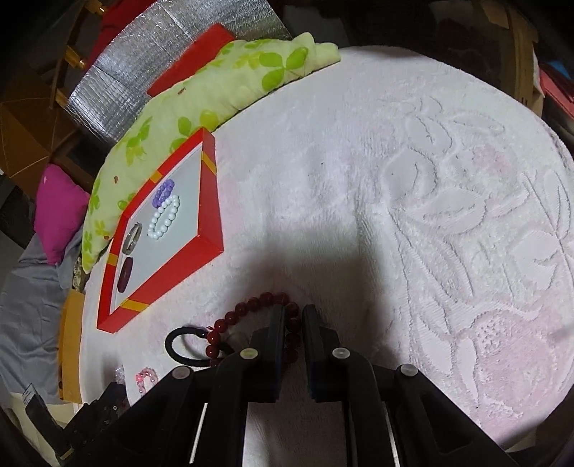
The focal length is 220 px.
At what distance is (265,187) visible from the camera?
201 mm

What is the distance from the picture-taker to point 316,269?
0.14 m

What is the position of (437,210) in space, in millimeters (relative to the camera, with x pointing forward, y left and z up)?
(117, -94, 28)

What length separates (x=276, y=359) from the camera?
0.07 metres

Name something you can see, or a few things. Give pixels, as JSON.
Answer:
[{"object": "dark red bracelet", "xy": [265, 301]}]

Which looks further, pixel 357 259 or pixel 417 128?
pixel 417 128

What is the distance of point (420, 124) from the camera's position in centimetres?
15.2

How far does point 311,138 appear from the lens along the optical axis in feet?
0.68

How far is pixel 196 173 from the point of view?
284mm

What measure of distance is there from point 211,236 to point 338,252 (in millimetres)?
107

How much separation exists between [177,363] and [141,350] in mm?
79

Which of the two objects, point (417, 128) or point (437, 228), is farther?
point (417, 128)

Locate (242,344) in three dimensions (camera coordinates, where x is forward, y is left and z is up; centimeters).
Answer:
(13.6, 3.2, -6.0)

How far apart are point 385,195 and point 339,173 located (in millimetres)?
46

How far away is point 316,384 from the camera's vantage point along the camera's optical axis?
64 millimetres

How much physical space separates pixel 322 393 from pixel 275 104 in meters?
0.37

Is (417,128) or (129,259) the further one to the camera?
(129,259)

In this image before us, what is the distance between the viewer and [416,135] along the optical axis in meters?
0.15
